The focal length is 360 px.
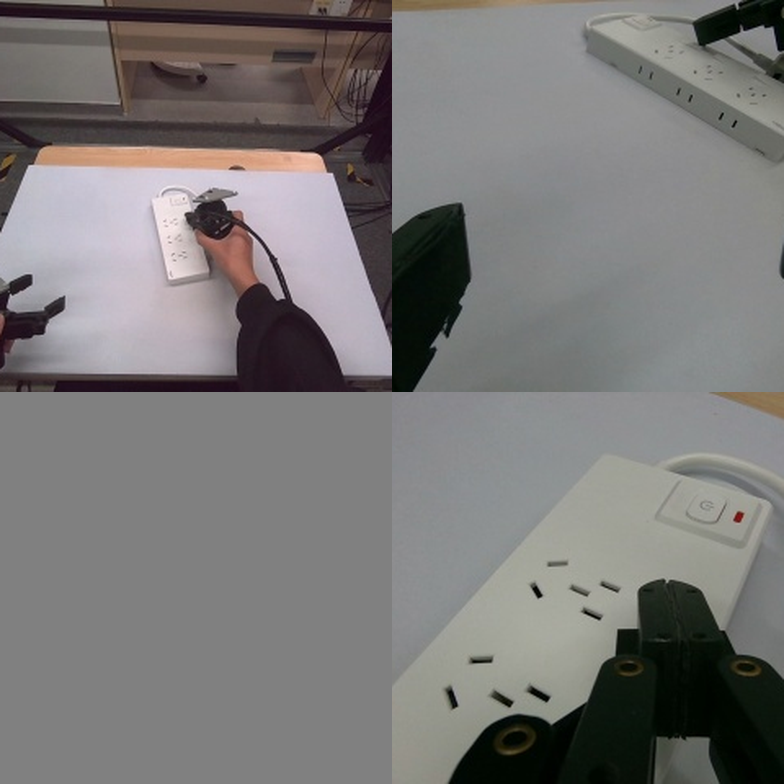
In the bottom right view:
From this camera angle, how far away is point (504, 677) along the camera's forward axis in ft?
0.374

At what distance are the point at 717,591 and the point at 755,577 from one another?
4.3cm

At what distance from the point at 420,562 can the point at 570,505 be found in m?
0.080

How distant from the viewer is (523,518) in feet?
0.626

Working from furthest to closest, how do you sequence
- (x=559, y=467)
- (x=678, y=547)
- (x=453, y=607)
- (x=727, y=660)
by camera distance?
1. (x=559, y=467)
2. (x=453, y=607)
3. (x=678, y=547)
4. (x=727, y=660)

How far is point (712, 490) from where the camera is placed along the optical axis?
0.483 feet

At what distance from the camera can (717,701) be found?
69 mm

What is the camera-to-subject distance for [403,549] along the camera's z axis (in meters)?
0.188

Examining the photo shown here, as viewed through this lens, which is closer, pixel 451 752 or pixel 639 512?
pixel 451 752

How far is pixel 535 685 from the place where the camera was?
11.1cm

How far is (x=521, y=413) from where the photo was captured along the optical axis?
0.831ft

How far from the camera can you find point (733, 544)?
5.12 inches

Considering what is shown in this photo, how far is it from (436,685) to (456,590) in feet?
0.201

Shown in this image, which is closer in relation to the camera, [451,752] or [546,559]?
[451,752]

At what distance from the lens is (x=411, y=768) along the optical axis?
0.103 m

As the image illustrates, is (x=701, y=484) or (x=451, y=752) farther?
(x=701, y=484)

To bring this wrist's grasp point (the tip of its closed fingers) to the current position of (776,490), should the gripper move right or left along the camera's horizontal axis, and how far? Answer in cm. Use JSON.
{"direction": "right", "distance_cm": 6.8}

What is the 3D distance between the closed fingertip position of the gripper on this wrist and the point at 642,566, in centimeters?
2.6

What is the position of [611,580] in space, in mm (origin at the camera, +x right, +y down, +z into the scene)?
(9, -3, 129)

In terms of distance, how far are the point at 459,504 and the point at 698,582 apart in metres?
0.142

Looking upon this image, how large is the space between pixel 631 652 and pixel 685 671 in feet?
0.047

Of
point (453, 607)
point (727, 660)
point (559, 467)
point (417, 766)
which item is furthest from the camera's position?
point (559, 467)

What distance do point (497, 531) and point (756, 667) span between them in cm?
15.1

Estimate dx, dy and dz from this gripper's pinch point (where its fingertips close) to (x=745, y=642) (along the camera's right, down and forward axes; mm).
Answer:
(38, 15, 24)

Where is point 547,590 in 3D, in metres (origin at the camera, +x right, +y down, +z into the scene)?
(-0.014, 0.001, 0.131)

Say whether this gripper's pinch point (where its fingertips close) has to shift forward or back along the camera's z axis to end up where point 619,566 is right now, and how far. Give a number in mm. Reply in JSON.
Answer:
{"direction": "forward", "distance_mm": 23}

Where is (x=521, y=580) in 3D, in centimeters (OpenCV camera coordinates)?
(-2.4, -0.3, 13.5)
